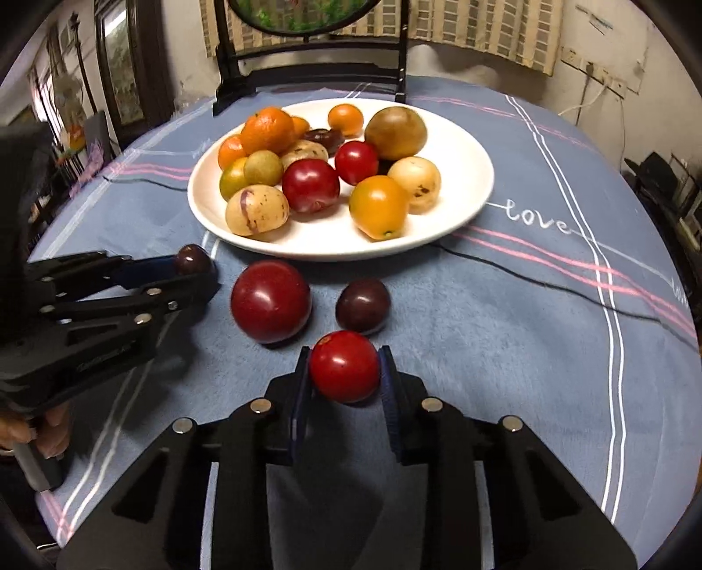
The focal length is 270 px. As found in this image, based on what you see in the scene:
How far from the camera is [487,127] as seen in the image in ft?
0.941

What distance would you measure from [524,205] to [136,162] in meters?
0.511

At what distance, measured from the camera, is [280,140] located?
0.176 m

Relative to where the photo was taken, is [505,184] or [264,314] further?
[505,184]

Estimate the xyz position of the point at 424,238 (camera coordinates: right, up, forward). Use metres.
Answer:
(0.040, 0.024, 0.134)

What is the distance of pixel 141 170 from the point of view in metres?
0.272

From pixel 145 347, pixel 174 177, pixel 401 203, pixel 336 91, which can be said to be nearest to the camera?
pixel 145 347

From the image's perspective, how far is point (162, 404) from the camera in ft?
0.383

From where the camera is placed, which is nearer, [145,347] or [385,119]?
[145,347]

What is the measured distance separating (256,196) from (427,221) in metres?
0.113

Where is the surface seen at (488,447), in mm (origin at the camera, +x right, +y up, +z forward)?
(42, -47, 61)

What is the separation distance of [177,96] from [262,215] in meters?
1.655

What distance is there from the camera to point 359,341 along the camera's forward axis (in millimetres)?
108

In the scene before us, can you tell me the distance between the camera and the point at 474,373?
123 mm

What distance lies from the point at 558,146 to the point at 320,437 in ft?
1.502

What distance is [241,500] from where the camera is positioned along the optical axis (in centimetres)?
4.0

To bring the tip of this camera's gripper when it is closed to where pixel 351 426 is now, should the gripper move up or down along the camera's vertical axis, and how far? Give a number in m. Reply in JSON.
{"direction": "down", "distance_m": 0.028}

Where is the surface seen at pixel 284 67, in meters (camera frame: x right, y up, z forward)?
(-0.119, 0.413, 0.375)

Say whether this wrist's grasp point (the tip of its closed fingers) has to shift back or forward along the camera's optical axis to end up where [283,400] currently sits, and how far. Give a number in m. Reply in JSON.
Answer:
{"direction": "back", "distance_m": 0.047}

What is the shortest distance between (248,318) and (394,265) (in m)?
0.091

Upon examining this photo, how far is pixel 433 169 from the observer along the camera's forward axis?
161mm

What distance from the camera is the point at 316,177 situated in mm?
161

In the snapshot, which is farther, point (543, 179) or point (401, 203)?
point (543, 179)

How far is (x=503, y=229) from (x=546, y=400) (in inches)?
5.01

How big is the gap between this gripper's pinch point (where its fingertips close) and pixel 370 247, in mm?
56

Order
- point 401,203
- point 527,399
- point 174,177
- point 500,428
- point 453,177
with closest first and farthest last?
point 500,428, point 527,399, point 401,203, point 453,177, point 174,177

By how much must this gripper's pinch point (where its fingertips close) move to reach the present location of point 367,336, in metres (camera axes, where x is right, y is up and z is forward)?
(0.009, 0.010, 0.010)
